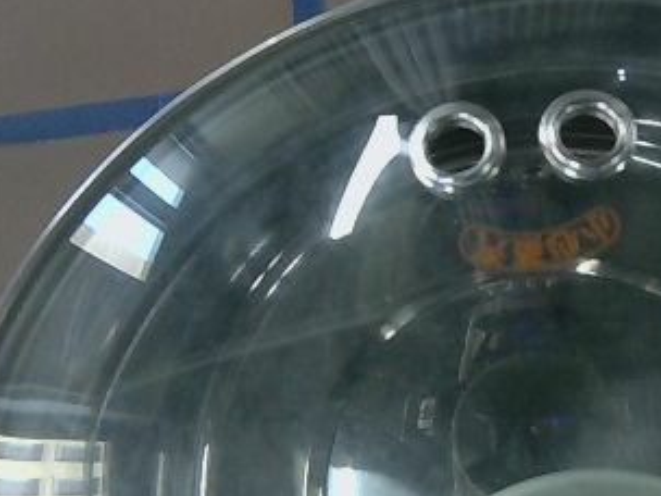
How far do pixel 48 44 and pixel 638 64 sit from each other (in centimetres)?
20.7

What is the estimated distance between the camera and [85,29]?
0.333 metres

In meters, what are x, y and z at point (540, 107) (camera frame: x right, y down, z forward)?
(0.044, -0.029, 0.207)

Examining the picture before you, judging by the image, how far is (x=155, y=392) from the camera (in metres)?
0.228

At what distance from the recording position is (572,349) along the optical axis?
0.839 feet

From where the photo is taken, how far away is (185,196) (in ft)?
0.673

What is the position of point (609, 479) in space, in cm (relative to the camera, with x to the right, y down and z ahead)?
(4.1, 3.4, 14.4)

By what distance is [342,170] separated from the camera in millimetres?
219

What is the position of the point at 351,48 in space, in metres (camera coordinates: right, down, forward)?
(0.004, -0.038, 0.192)

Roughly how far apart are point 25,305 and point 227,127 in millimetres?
50

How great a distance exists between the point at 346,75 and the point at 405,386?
97 mm

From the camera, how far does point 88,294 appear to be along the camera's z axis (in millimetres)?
205

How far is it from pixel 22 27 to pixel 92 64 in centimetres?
2.5

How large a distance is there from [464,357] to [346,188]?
6.3 centimetres

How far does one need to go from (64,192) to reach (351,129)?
0.500ft

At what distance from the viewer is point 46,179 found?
13.21 inches

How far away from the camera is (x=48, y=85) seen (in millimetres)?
335

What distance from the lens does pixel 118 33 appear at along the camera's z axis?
33.1 centimetres
